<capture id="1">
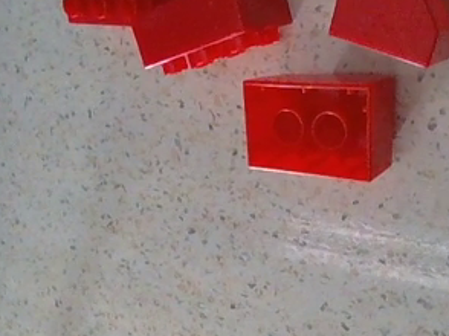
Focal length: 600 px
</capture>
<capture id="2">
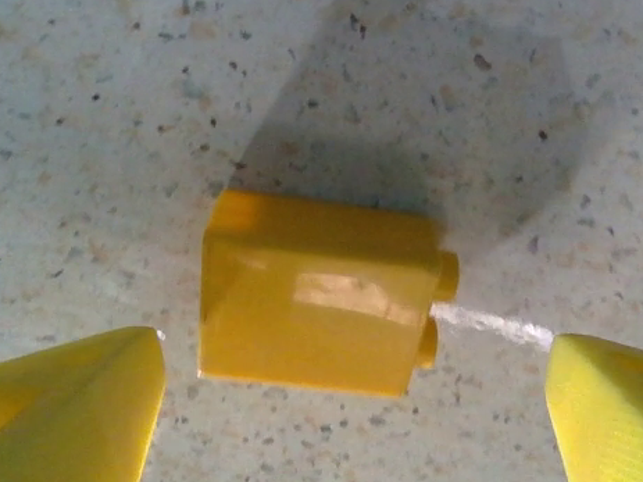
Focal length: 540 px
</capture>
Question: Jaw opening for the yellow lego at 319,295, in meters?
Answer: 0.038

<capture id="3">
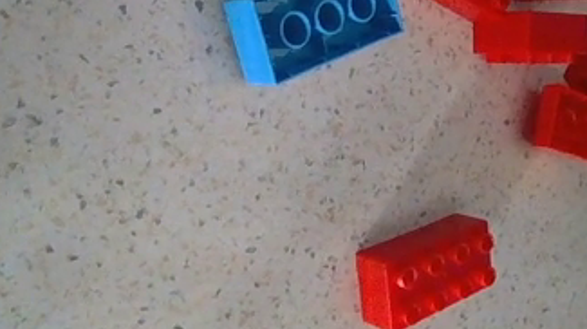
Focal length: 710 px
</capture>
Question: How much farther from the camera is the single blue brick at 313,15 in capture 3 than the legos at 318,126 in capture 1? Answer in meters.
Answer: 0.052

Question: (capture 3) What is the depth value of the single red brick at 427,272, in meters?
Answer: 0.293

